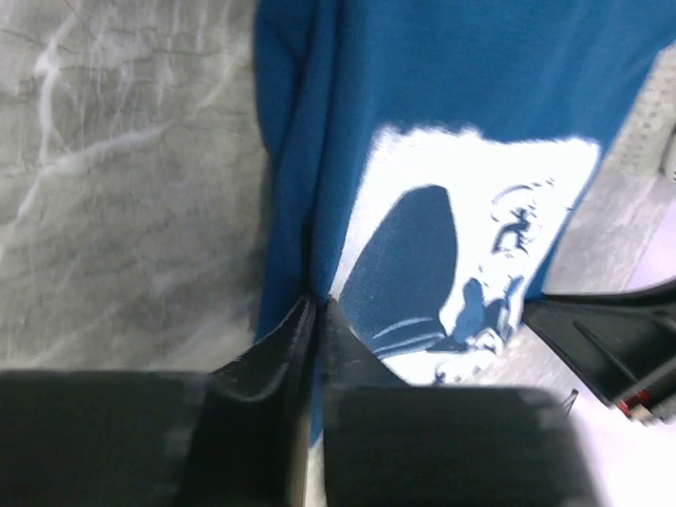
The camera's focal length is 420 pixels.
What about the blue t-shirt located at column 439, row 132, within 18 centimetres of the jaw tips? yes
